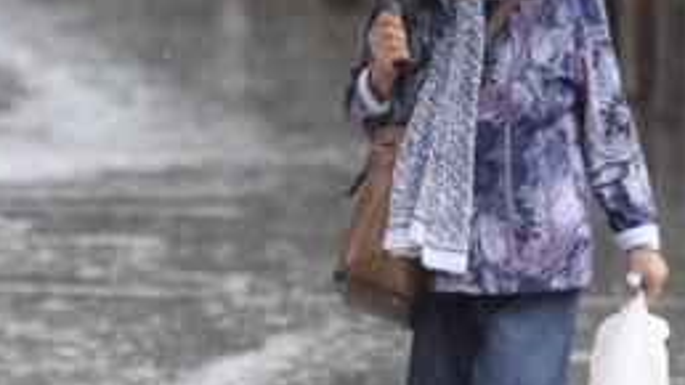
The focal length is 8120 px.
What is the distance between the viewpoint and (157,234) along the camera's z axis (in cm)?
3095

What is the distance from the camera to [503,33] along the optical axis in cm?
1536

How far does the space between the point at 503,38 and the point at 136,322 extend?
11.1 meters

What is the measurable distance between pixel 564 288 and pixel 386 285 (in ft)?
1.12

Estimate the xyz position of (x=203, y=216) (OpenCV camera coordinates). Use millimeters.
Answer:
(-553, 95, 32214)

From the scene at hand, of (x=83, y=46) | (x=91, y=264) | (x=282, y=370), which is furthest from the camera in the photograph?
(x=83, y=46)

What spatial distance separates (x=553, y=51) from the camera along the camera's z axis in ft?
50.4

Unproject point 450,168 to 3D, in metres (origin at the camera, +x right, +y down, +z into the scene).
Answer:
(0.20, -0.04, 15.29)

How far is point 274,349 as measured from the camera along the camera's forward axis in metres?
25.3

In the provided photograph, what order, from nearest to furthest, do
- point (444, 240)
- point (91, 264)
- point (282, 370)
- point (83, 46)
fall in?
point (444, 240) < point (282, 370) < point (91, 264) < point (83, 46)

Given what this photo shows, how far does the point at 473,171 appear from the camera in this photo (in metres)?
15.3

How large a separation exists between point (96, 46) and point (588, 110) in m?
32.6

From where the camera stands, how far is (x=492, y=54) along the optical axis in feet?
50.4

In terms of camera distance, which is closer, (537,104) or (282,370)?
(537,104)

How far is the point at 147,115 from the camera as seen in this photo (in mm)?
40085

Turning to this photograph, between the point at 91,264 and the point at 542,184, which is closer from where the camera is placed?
the point at 542,184

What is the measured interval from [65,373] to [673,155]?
12.2 metres

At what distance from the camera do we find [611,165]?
15.4 m

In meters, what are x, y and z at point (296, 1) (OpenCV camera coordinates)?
(-0.32, -1.30, 55.07)

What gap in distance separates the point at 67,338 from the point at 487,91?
10406 millimetres

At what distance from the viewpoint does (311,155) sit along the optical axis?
36.5m

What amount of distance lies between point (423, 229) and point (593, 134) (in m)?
0.40

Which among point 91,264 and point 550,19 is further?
point 91,264
